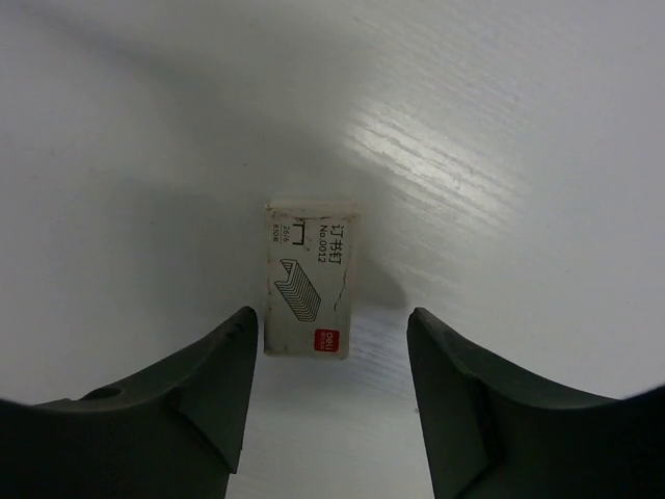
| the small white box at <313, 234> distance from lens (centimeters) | 13.0 |
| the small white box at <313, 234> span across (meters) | 0.028 |
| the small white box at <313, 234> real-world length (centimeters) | 5.4 |
